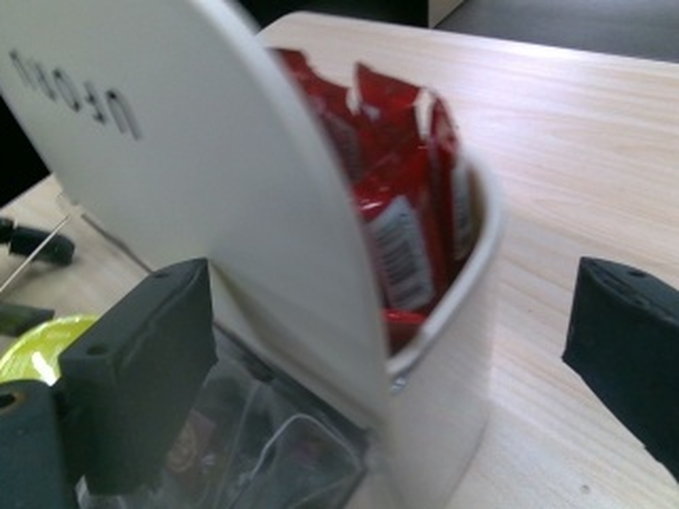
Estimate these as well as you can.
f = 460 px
How far apart are the point at (323, 418) and the point at (32, 295) in real space, point to point?
32.4 cm
Camera-to-point at (410, 244) range?
10.8 cm
Please compute the straight-line distance between the point at (457, 172) and the point at (433, 372).
4.6 cm
I'm checking: the point at (433, 372) further than 20 cm from the camera? Return a boolean.
false
Can you tell how far the point at (603, 448) is from the camera?
19.3 cm
need distance the point at (450, 355) to the point at (603, 448)
13.2 cm
